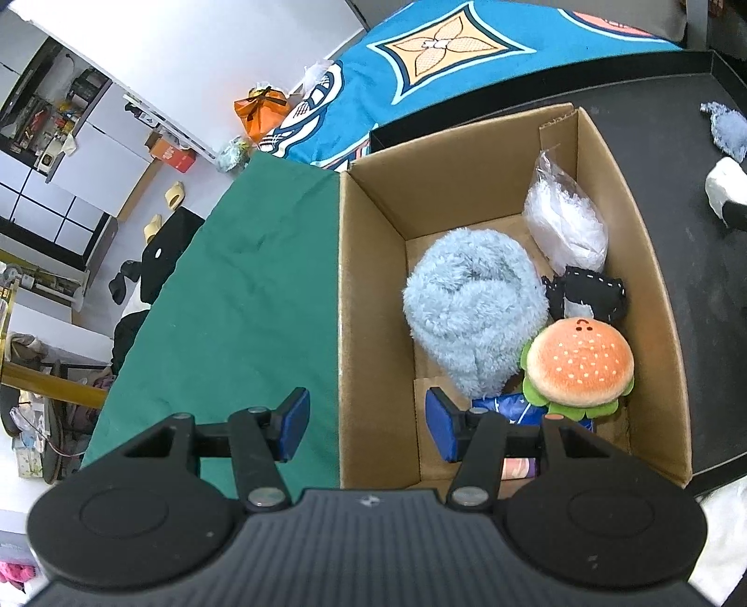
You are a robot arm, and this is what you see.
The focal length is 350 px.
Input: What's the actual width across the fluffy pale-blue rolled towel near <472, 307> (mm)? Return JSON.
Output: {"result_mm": 66}
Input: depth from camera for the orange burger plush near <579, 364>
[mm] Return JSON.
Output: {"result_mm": 130}
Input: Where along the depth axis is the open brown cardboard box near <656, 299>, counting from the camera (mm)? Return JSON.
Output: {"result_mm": 101}
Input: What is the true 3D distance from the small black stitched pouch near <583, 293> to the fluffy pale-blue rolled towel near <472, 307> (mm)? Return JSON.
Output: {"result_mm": 61}
